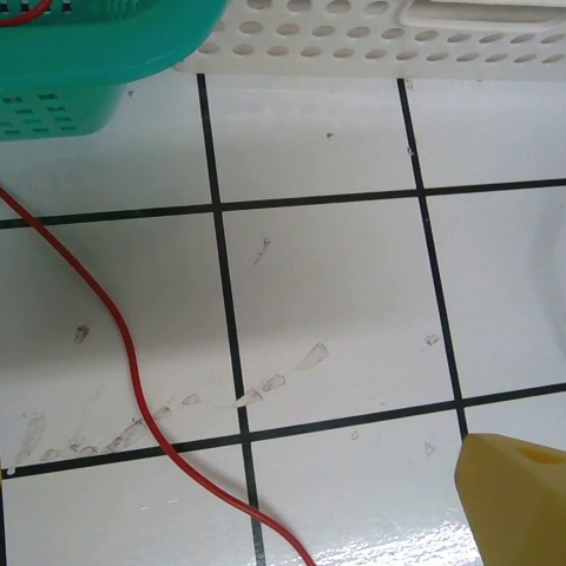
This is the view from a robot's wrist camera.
In this view, are the fingertips located to the right of the white basket at (x=544, y=40)? Reply YES or NO.
NO.
Hey, if I want the gripper to line up with the white basket at (x=544, y=40), should it head down or up in the picture?
Up.
